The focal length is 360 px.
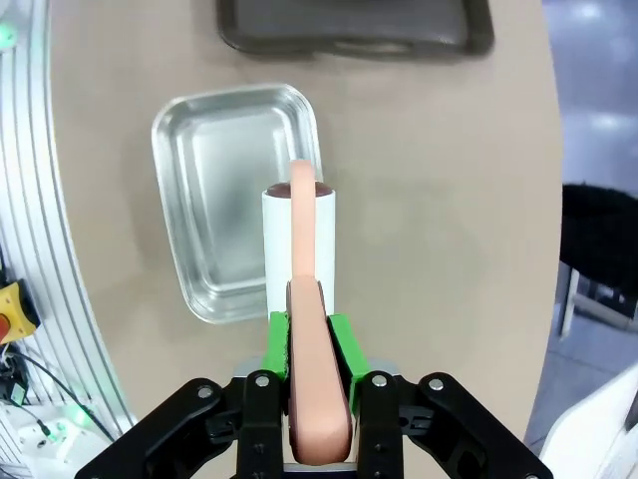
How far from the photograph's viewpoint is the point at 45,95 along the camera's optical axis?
36.9 cm

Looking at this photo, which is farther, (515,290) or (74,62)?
(515,290)

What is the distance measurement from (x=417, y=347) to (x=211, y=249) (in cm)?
26.4

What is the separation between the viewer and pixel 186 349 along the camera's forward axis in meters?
0.352

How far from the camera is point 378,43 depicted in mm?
318

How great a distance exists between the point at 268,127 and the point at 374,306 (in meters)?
0.217

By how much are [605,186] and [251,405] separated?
7.240 feet

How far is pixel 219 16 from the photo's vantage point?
0.259 meters

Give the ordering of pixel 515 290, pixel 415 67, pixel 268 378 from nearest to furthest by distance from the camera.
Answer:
pixel 268 378, pixel 415 67, pixel 515 290

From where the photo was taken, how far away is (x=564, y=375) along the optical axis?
5.913ft

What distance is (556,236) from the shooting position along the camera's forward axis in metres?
0.429

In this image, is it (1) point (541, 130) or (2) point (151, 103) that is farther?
(1) point (541, 130)

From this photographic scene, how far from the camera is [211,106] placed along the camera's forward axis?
280 mm

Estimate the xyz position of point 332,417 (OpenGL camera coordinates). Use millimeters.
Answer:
(4, -49, -95)

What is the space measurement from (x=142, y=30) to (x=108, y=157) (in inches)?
4.99

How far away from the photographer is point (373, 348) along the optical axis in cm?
40.1

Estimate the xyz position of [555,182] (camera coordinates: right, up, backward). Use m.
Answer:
(0.318, 0.085, -0.409)

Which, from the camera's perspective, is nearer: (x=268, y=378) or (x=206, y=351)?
(x=268, y=378)

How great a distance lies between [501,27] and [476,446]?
0.452 metres

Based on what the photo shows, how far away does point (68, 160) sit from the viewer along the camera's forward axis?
0.924 feet

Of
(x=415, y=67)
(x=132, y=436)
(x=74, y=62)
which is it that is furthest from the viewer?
(x=415, y=67)

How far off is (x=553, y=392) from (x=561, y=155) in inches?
83.29

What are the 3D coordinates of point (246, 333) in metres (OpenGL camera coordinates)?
(-0.076, -0.092, -0.363)
